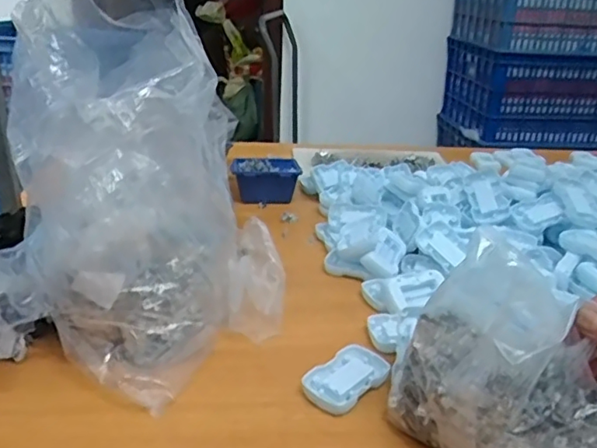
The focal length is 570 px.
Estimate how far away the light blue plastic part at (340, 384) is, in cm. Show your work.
Edges: (313, 404), (377, 353)
Physical span ≈ 8.1 cm
Span in the image = √((377 − 313)² + (404 − 353)²) = 82 px
Depth = focal length × physical span / span in the image = 570 × 8.1 / 82 = 56.3 cm
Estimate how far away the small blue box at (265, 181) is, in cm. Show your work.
Edges: (230, 170), (301, 170)
Physical span ≈ 12.7 cm
Span in the image = 301 − 230 = 71 px
Depth = focal length × physical span / span in the image = 570 × 12.7 / 71 = 102.0 cm
